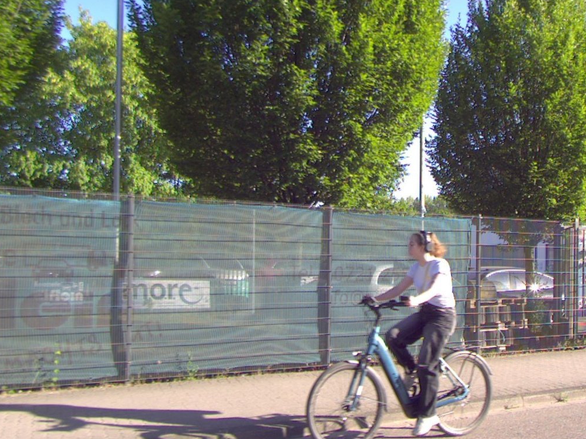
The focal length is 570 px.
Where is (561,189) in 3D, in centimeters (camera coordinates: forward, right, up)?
(1024, 496, 55)

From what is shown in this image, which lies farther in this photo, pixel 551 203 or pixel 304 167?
pixel 551 203

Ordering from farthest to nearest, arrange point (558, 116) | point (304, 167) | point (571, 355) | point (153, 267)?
point (558, 116)
point (571, 355)
point (304, 167)
point (153, 267)

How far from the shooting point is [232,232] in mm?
7181

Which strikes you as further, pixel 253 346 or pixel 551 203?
pixel 551 203

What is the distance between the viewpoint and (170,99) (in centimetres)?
768

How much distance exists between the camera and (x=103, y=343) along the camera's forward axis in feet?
21.8

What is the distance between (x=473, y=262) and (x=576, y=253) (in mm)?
7298

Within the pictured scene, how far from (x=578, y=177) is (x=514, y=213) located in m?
1.17

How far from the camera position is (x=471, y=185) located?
1013 cm

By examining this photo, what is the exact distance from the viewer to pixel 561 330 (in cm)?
934

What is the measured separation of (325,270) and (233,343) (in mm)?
1511

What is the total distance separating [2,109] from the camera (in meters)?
7.66

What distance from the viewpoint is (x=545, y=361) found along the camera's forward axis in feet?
25.9

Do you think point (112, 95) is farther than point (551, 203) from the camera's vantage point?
No

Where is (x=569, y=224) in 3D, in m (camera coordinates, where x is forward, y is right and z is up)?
(9.39, 4.69, -0.07)

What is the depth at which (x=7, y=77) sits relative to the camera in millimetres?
6999

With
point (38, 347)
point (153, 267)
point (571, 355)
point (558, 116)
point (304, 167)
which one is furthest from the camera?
point (558, 116)

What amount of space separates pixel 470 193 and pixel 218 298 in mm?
5141

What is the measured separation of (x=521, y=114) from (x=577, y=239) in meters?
3.00

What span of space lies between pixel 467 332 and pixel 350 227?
122 inches

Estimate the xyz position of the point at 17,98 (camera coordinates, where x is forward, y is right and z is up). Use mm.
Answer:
(7806, -3511, 1483)

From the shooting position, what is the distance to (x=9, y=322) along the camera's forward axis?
626 centimetres
